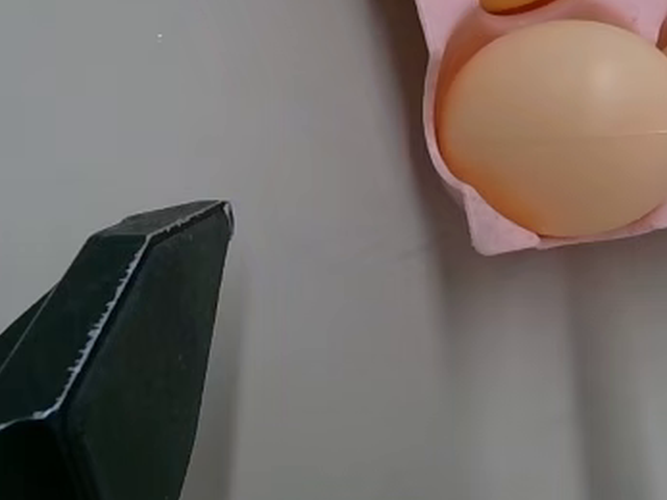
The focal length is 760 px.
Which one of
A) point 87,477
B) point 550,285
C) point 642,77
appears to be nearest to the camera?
point 87,477

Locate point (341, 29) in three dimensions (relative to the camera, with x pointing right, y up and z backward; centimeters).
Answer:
(0.2, 4.7, -16.1)

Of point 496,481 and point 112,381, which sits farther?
point 496,481

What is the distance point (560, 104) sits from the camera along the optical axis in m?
0.121

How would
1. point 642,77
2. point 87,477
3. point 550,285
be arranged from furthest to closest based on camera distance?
point 550,285 → point 642,77 → point 87,477

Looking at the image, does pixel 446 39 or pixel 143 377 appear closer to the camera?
pixel 143 377

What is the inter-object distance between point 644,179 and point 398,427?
6.0 cm

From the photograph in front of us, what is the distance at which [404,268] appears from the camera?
0.145 metres

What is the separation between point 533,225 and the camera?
0.128 m

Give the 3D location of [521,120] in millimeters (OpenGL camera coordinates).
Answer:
(32, 22, -124)

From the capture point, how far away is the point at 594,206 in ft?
0.405

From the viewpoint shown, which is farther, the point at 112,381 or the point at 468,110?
the point at 468,110

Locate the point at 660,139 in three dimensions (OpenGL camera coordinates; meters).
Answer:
(0.054, 0.018, -0.121)

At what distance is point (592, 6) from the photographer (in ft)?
0.449

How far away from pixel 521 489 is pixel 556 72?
0.241ft

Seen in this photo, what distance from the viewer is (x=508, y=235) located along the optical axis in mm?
125

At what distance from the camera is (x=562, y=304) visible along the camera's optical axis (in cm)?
15.1

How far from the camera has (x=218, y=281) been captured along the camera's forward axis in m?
0.101

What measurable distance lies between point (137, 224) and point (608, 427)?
102mm

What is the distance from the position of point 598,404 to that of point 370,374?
4.6 centimetres

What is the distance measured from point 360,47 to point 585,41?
0.053m

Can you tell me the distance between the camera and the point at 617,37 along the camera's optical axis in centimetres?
12.4
